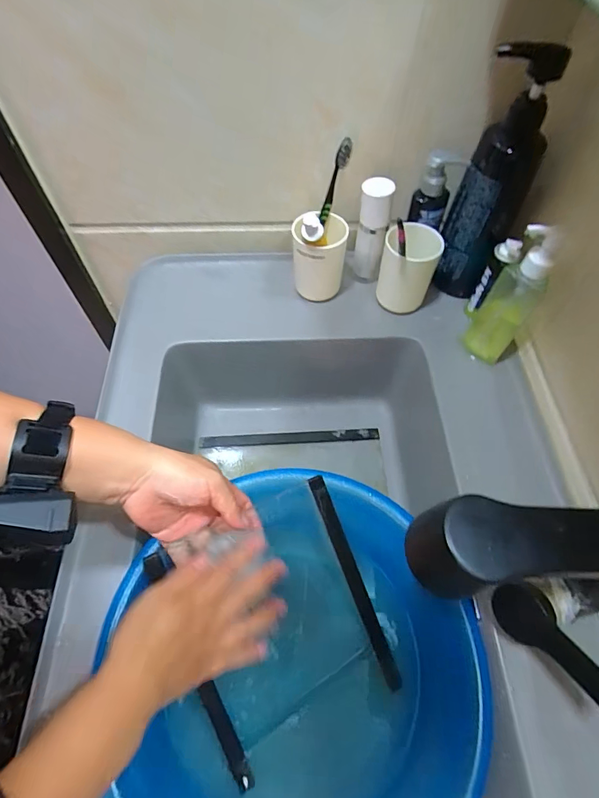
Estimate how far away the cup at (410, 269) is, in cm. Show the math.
Edge pixels: (419, 223), (396, 314)
True span ~ 11.5 cm
Span in pixels = sqrt((419 - 396)**2 + (314 - 223)**2) = 94 px
Focal length ~ 420 px
Distance = focal length * true span / span in pixels = 420 * 11.5 / 94 = 51.4 cm
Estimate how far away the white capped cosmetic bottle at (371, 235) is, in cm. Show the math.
Edge pixels: (380, 176), (361, 279)
True span ~ 12.8 cm
Span in pixels = sqrt((380 - 361)**2 + (279 - 176)**2) = 105 px
Distance = focal length * true span / span in pixels = 420 * 12.8 / 105 = 51.2 cm
